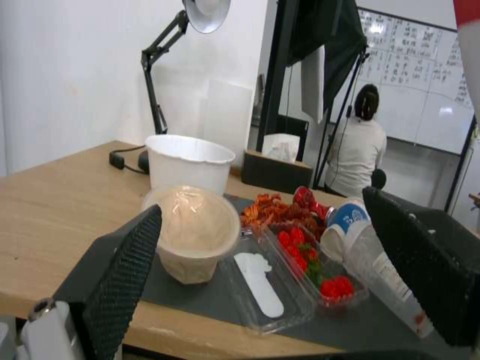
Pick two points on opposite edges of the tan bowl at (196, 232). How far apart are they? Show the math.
Physical size ~ 15.9 cm
Endpoints: (181, 186), (212, 276)
Size in the image = sqrt((212 - 181)**2 + (276 - 186)**2) = 95 px
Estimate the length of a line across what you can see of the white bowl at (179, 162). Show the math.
Physical size ~ 18.2 cm
Endpoints: (149, 160), (229, 167)
Size in the image = sqrt((229 - 149)**2 + (167 - 160)**2) = 80 px
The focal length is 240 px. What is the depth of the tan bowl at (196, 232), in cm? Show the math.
Depth = focal length * physical size / size in the image = 240 * 15.9 / 95 = 40.2 cm
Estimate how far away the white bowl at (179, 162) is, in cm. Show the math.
Depth = focal length * physical size / size in the image = 240 * 18.2 / 80 = 54.6 cm
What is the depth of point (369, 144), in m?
2.002
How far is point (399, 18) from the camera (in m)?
2.337
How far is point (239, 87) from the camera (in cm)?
78.1
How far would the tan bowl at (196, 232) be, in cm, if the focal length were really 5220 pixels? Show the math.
Depth = focal length * physical size / size in the image = 5220 * 15.9 / 95 = 873.7 cm
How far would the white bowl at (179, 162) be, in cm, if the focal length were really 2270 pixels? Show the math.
Depth = focal length * physical size / size in the image = 2270 * 18.2 / 80 = 516.4 cm
